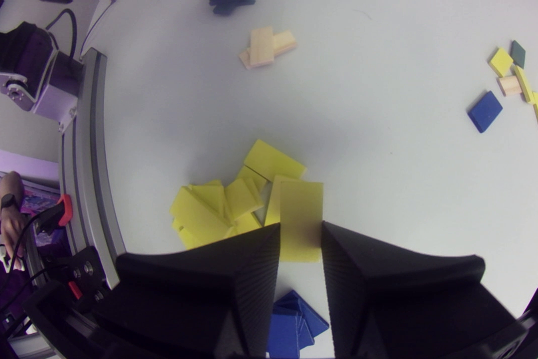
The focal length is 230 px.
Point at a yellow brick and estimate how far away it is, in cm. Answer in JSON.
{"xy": [266, 161], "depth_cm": 16.0}
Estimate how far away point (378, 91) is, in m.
0.16
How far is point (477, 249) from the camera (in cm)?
13.8
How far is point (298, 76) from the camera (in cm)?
17.1
